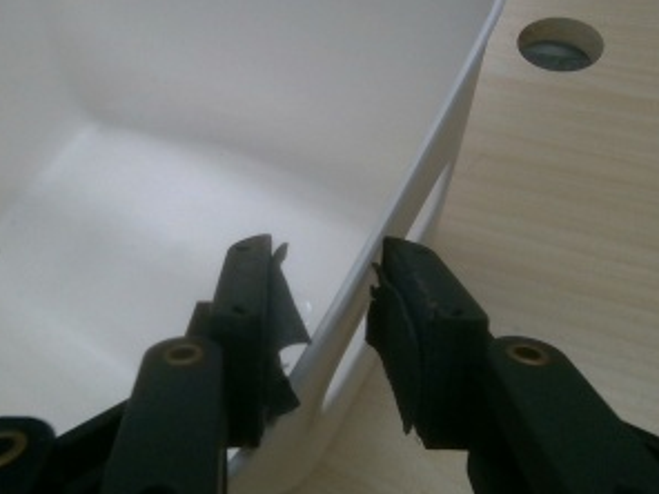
The segment joining the surface at (148, 337) and the surface at (428, 310) has a length of 201 mm.
The segment joining the surface at (524, 152) and the surface at (38, 141) has a length of 290 mm.
The segment joining the surface at (535, 143) and the surface at (546, 285) has a length of 86 mm.
The surface at (148, 337) lies at roughly 242 mm from the camera.
The surface at (535, 143) has a depth from the camera of 282 mm.
